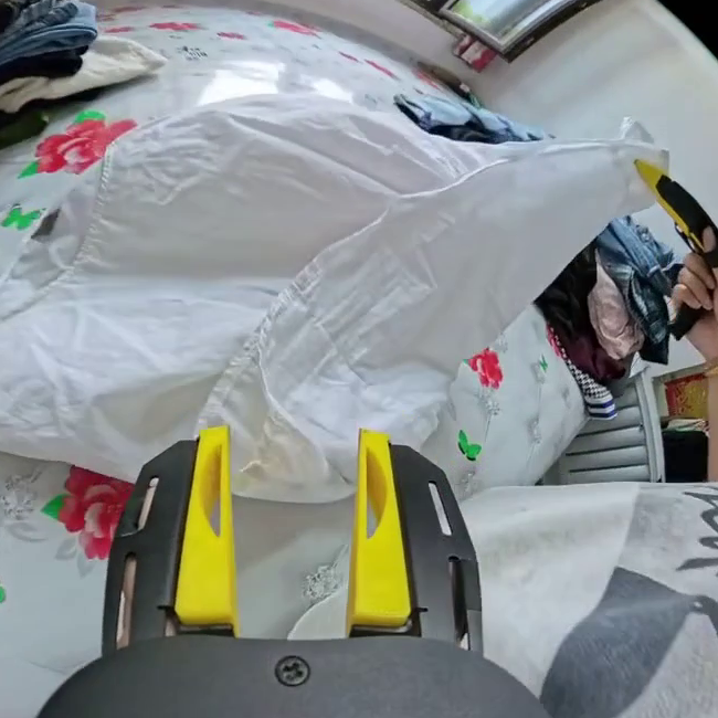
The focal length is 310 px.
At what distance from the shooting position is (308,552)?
0.698 ft

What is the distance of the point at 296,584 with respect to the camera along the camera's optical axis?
0.20 meters

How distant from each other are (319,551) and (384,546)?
186 mm

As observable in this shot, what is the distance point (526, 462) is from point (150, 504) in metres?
0.48

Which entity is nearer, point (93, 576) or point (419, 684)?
point (419, 684)

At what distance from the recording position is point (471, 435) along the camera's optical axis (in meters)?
0.36

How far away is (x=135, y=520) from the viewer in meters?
0.06

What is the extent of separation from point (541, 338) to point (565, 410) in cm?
15.1

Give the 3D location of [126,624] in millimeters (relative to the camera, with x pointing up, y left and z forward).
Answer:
(-54, 48, 36)

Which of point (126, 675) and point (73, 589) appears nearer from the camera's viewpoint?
point (126, 675)

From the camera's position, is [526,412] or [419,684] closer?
[419,684]

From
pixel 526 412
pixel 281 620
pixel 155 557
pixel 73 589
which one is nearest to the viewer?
pixel 155 557

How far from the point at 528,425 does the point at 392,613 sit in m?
0.48

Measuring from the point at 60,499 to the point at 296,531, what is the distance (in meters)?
0.19

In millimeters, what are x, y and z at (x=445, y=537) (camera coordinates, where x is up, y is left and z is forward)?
(-47, -26, 75)

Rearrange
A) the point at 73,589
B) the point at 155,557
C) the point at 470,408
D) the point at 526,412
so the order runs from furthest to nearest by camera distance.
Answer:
the point at 526,412 → the point at 470,408 → the point at 73,589 → the point at 155,557

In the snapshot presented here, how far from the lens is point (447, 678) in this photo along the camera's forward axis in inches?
1.41

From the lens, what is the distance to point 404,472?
0.10 meters

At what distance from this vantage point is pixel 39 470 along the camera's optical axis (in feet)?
0.43

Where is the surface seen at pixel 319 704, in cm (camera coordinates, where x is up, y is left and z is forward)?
(-5.5, 0.3, 2.9)

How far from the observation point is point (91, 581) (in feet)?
0.39

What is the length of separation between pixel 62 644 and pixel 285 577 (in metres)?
0.19

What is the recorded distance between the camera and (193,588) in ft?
0.16
